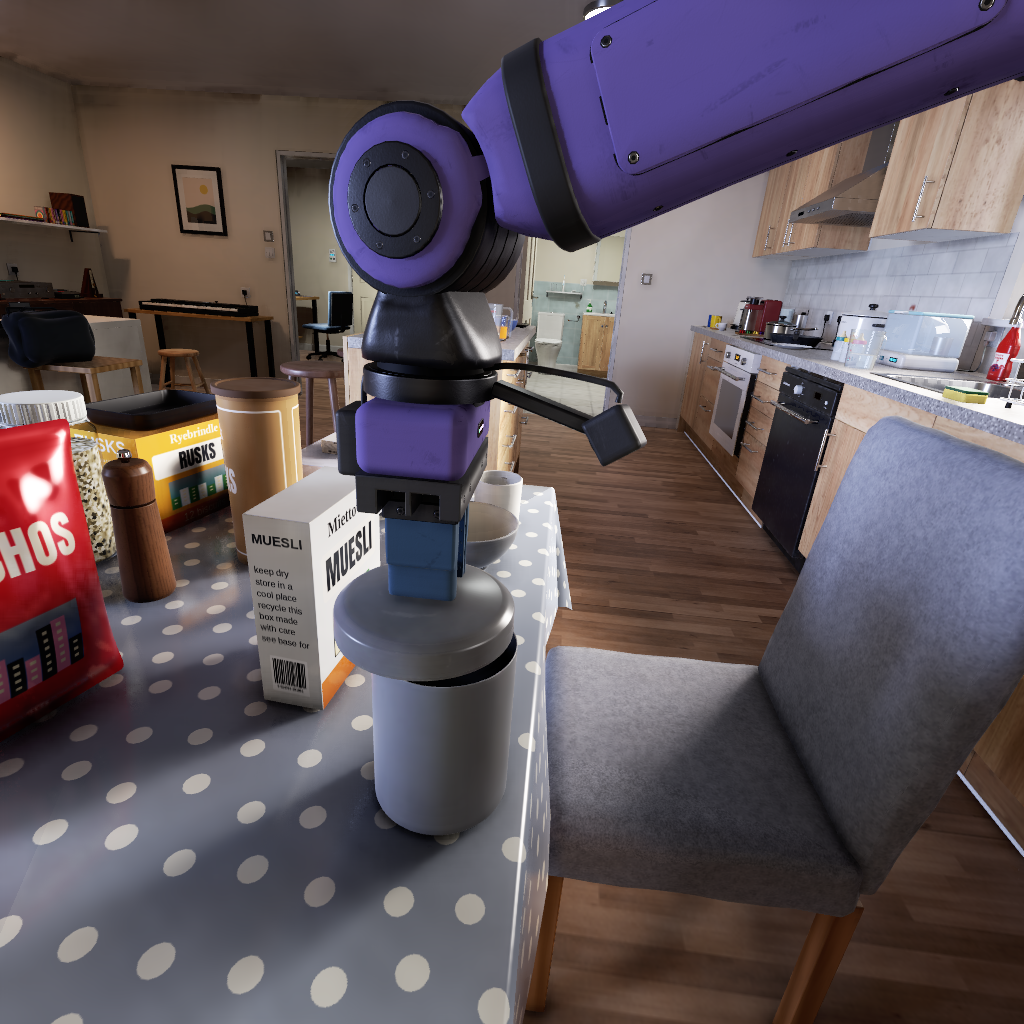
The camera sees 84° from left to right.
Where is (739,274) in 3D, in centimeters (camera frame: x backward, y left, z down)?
(-467.6, -188.0, -196.2)

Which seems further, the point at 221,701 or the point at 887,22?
the point at 221,701

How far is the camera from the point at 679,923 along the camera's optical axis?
1099 mm

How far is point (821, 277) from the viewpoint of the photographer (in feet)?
13.283

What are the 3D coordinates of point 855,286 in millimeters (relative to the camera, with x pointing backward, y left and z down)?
(-3555, -2157, -1416)

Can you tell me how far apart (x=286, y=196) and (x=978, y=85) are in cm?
568.4

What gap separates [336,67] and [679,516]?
374.1 centimetres

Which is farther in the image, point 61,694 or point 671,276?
point 671,276

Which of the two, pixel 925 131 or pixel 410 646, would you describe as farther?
pixel 925 131

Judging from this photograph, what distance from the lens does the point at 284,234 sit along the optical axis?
16.097 ft

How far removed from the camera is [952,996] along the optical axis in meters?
1.013

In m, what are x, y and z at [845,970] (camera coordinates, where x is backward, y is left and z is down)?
(-1.041, -0.614, 0.843)

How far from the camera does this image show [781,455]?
268.2cm

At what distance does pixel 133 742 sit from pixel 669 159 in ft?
1.849

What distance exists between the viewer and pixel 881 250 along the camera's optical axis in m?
3.296

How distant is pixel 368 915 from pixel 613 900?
38.47 inches

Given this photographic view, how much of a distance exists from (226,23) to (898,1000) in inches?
191.84

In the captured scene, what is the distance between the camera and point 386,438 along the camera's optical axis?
263 mm

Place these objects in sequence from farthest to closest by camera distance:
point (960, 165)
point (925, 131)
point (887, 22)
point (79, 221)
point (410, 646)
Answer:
point (79, 221)
point (925, 131)
point (960, 165)
point (410, 646)
point (887, 22)

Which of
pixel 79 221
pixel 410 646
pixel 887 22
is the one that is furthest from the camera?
pixel 79 221

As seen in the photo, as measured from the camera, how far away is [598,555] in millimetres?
2603

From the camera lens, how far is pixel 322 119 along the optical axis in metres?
4.550

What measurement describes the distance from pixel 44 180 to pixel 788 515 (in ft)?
19.467
